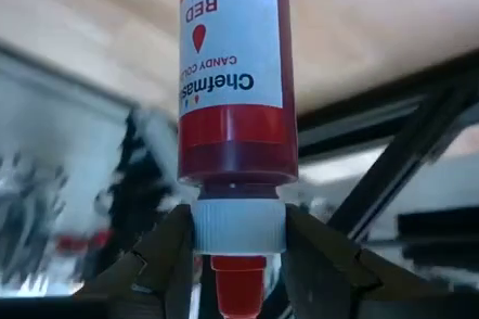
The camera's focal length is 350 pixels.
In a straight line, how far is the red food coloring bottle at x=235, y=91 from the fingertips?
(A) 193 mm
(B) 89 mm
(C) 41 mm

C

